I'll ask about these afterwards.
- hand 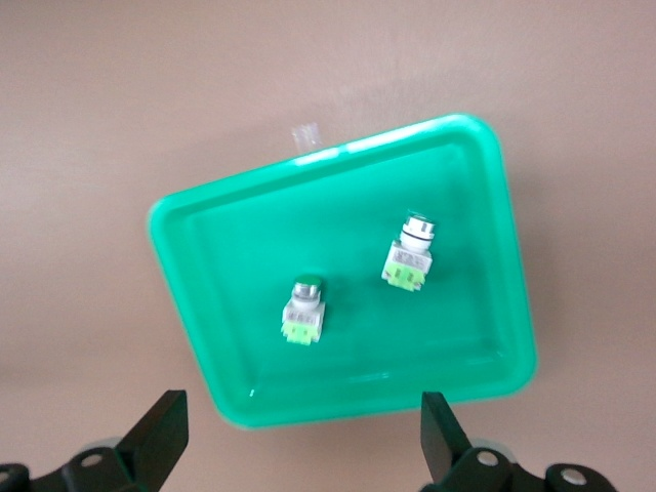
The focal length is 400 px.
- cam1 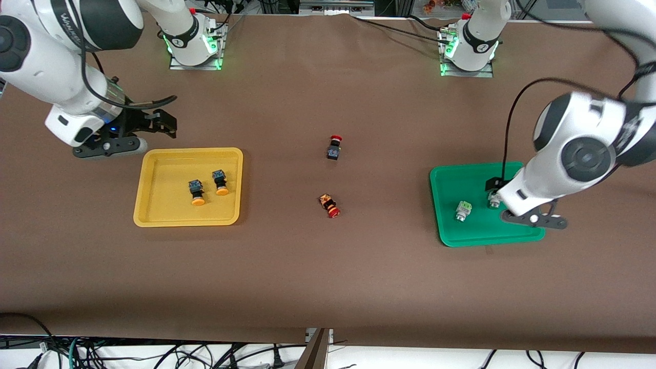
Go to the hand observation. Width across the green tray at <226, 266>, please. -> 33.2 cm
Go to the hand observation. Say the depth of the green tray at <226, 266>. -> 42.8 cm
